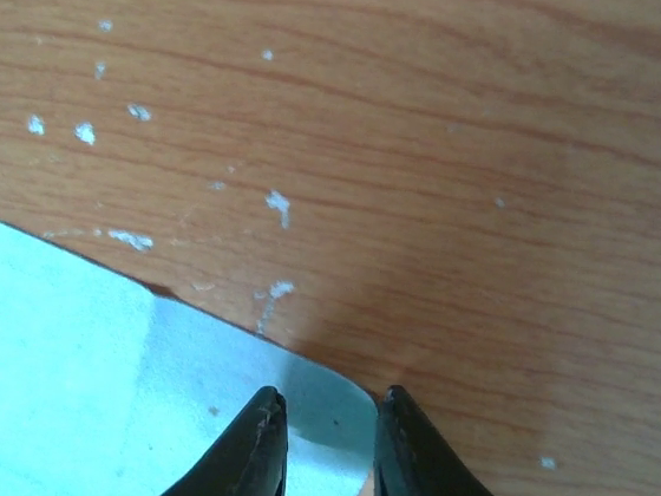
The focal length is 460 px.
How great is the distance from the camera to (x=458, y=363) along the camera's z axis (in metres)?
0.093

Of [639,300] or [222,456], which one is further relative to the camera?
[639,300]

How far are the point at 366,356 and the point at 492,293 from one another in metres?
0.028

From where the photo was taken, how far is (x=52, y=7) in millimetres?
94

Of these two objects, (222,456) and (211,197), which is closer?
(222,456)

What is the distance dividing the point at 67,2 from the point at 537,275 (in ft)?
0.357

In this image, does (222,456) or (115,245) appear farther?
(115,245)

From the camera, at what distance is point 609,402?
0.292ft

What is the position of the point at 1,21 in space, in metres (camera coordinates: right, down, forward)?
(-0.070, -0.048, 0.097)

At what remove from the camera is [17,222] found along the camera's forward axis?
4.13 inches

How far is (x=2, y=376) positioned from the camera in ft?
0.369

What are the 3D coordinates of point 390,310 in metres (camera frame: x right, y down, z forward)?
(0.012, 0.012, 0.093)

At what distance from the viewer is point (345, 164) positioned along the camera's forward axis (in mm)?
90

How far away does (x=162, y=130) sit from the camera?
0.311 feet

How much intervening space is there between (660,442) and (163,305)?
10.4 centimetres

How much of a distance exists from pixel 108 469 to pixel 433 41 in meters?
0.121

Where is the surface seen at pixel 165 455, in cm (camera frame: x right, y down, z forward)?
(-3.9, 4.9, 10.8)

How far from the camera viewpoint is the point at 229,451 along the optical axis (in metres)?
0.065

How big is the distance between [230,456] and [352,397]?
0.039 m

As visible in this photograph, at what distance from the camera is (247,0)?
0.287 feet

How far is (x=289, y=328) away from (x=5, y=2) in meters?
0.092
